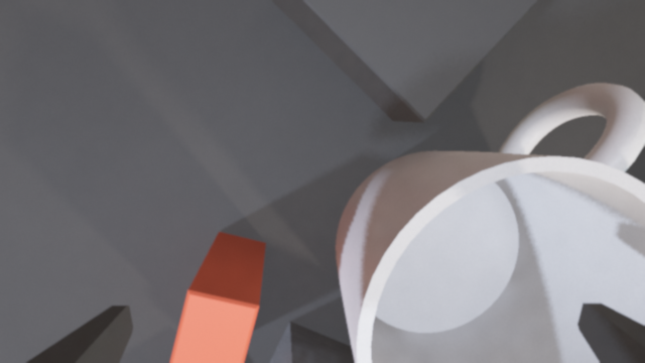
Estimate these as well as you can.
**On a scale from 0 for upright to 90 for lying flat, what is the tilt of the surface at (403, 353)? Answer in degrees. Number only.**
4

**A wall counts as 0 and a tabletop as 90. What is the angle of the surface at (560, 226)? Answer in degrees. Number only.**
4

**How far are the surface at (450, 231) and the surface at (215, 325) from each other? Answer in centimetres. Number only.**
11

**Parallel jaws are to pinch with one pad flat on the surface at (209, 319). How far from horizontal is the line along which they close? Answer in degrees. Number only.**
90

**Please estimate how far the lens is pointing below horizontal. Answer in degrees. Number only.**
80

